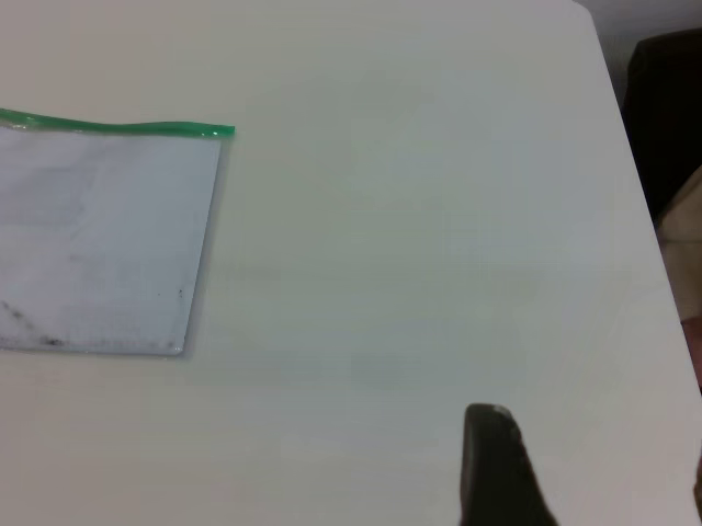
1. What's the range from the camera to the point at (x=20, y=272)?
Around 544 mm.
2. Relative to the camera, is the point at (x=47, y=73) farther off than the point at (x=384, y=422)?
Yes.
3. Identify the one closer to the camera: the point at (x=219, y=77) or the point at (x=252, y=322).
The point at (x=252, y=322).
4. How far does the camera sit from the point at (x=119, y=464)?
Around 466 mm.
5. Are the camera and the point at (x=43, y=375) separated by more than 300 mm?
Yes.
